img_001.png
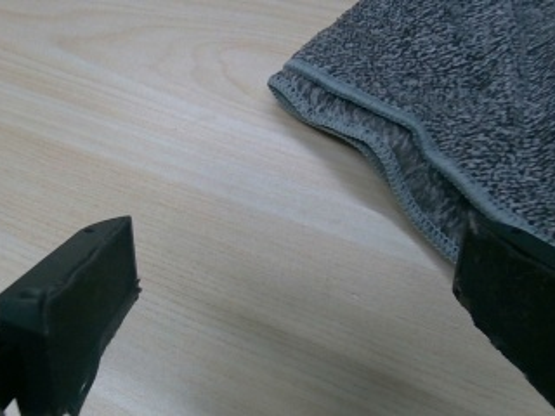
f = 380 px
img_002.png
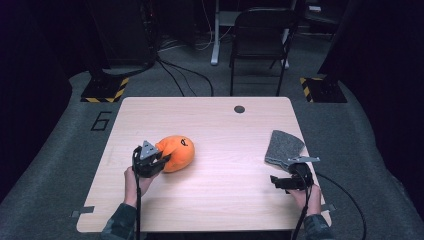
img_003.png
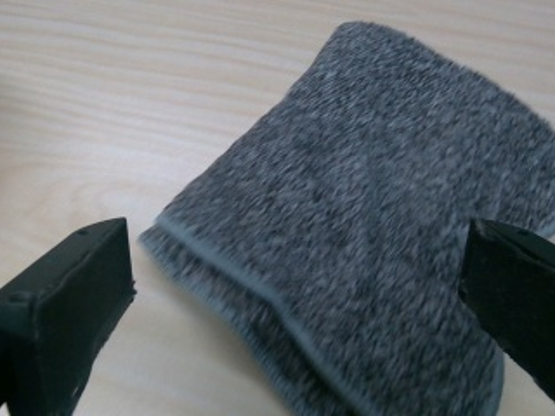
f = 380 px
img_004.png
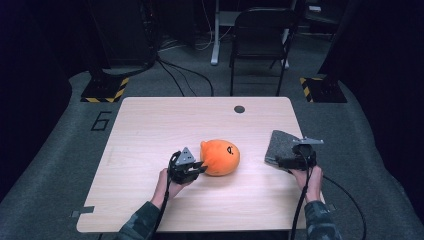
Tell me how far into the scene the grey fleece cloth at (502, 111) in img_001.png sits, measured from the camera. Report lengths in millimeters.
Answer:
135
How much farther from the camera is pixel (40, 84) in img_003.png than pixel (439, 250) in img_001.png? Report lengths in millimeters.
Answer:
76
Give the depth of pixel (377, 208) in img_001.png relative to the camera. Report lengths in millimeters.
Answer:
144
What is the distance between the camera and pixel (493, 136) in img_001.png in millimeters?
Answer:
132
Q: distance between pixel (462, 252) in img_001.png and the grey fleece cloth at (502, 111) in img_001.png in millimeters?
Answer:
73
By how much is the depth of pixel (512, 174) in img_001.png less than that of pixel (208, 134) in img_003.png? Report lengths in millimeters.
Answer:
66
